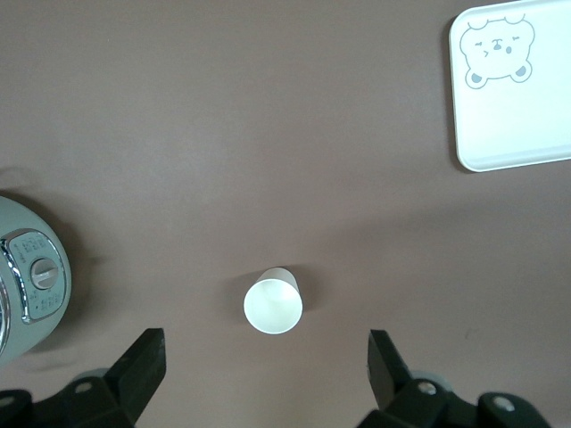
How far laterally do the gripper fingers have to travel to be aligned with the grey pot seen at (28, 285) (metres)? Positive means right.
-0.311
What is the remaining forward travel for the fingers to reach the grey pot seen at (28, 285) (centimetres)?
25.5
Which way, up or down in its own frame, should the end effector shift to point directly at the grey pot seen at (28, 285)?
down
